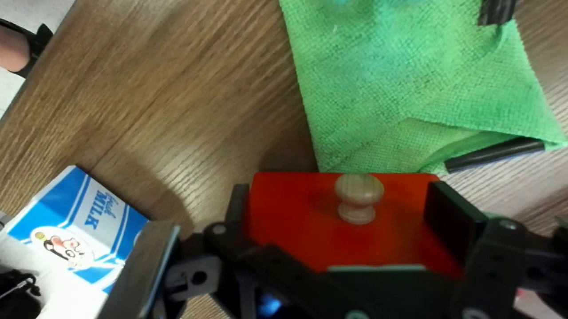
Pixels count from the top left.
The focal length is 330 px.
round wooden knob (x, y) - (358, 194)
